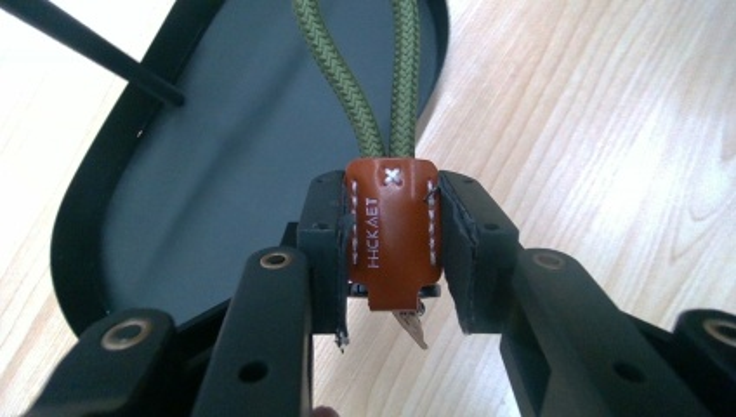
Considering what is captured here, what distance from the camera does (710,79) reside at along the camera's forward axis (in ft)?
0.78

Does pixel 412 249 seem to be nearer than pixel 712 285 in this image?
Yes

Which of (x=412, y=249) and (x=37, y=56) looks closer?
(x=412, y=249)

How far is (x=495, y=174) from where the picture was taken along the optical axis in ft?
0.78

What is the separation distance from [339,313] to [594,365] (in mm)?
50

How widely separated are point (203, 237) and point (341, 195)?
176 mm

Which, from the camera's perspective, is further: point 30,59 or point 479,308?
point 30,59

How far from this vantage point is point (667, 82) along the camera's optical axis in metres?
0.24

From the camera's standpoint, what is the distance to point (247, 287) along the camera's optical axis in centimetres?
6.8

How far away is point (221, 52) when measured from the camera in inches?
9.56

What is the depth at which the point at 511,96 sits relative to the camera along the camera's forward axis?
0.788 ft

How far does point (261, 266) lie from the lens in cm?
7.5

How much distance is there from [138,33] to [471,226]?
0.868 feet

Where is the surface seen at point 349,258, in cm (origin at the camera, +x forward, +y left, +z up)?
(9.9, 0.5, -1.3)

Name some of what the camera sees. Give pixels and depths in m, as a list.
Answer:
- dark oval tray (216, 157): 0.242 m

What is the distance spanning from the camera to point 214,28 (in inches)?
9.57

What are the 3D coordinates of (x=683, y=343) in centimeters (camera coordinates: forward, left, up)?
(6.1, -5.1, -2.2)

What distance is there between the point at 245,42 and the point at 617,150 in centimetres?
24.8
